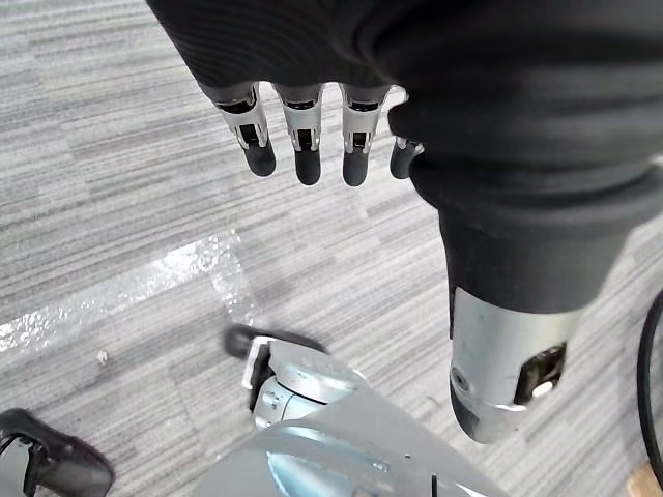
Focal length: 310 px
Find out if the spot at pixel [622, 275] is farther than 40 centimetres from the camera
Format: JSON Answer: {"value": true}
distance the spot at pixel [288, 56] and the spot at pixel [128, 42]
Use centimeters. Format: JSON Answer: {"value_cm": 64.6}
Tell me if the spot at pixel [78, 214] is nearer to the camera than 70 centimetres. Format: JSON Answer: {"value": true}
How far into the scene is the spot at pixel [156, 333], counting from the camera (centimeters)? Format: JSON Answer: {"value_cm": 49.9}
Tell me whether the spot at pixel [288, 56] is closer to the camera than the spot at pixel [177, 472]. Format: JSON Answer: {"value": true}
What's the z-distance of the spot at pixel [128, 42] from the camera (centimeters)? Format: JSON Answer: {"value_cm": 52.5}
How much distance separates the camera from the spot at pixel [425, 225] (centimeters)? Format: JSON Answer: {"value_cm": 68.0}
